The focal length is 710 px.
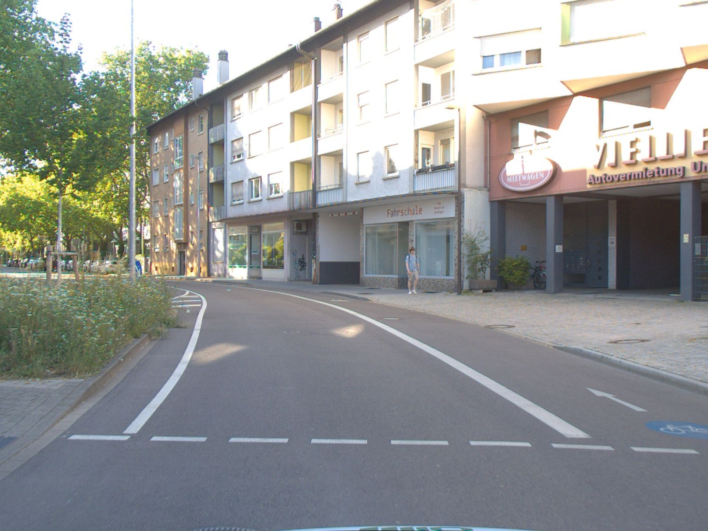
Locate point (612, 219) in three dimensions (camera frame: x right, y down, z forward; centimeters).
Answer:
(1041, -178, 2844)

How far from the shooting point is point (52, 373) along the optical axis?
28.7 feet

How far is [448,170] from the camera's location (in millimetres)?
29590

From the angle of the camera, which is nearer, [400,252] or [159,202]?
[400,252]

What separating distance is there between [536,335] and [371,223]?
20074 mm

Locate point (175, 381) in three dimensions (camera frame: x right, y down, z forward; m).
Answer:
(-2.35, 1.46, 9.53)

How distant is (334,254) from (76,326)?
30.0 meters

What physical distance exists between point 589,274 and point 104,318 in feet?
74.5

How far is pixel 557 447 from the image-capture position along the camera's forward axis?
668 centimetres

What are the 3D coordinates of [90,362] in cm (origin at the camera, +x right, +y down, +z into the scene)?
(-319, 112, 877)

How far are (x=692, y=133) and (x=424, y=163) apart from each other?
12462 mm

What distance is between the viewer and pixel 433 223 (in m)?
31.4

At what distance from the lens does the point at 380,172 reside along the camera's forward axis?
3401cm

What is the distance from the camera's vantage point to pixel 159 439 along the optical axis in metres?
6.88

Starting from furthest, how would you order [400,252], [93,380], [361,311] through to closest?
[400,252] > [361,311] > [93,380]

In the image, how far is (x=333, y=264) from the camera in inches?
1560

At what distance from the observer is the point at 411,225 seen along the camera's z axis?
31.8m

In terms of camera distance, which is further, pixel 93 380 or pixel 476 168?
pixel 476 168

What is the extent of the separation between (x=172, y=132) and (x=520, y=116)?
40.4m

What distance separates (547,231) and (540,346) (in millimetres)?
17525

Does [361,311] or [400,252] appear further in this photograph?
[400,252]

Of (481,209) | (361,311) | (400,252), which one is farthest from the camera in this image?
(400,252)

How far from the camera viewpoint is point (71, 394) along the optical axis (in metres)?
8.27
